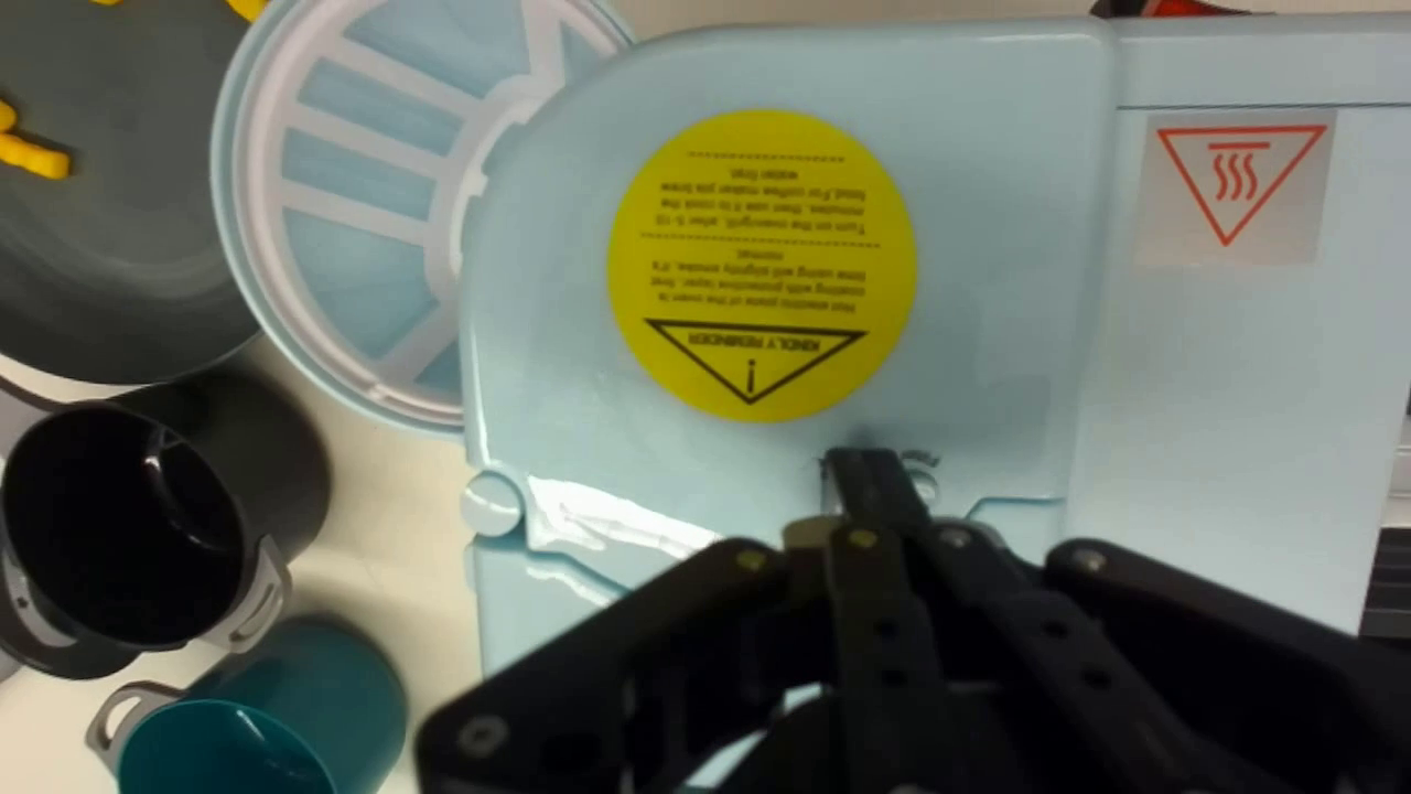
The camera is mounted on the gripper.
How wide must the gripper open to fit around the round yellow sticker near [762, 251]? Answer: Approximately 6.5 centimeters
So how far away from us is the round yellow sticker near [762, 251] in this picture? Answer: Approximately 17.1 centimeters
